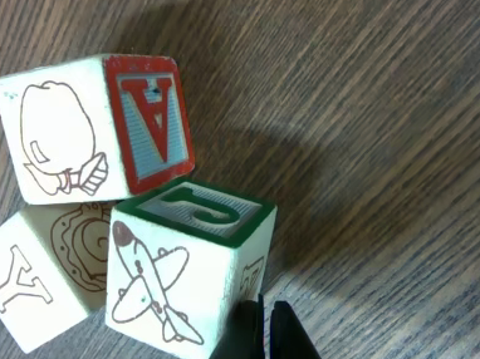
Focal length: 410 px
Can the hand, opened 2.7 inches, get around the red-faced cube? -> yes
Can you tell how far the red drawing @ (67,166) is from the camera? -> about 3.4 inches
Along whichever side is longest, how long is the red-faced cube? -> about 1.6 inches
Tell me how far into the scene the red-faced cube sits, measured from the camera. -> about 3.2 inches
